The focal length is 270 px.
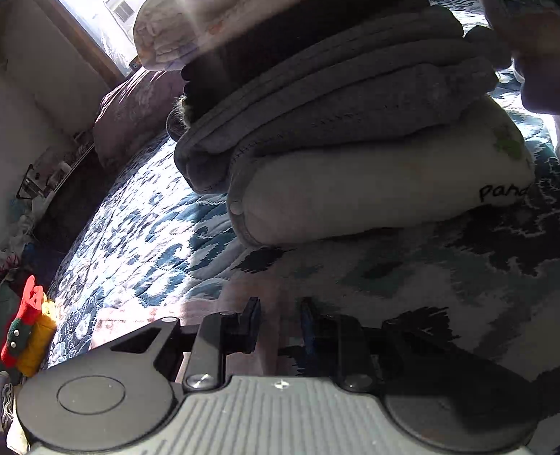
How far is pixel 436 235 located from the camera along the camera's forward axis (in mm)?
134

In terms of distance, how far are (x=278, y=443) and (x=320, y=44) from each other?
167 millimetres

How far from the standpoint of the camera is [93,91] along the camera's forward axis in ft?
4.46

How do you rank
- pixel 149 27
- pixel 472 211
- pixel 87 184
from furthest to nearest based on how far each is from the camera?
1. pixel 87 184
2. pixel 149 27
3. pixel 472 211

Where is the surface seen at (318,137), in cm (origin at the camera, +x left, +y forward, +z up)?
(-2.2, 15.0, 5.2)

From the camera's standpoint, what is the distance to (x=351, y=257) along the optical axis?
158 mm

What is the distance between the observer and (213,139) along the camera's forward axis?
0.18m

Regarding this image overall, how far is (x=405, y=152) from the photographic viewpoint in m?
0.13

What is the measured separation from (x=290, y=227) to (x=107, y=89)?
191.1cm

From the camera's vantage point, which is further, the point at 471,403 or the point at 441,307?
the point at 441,307

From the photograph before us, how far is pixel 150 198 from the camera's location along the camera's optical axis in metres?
0.45

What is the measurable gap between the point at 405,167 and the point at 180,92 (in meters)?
1.02

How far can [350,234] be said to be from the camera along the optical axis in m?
0.17

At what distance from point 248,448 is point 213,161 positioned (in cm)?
19.1

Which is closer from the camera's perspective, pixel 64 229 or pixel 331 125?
pixel 331 125

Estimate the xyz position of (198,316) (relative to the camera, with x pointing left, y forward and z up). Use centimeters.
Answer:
(6.1, 18.8, -6.6)

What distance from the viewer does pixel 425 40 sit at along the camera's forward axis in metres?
0.10

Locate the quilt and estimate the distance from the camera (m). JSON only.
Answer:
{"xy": [146, 248], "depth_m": 0.319}
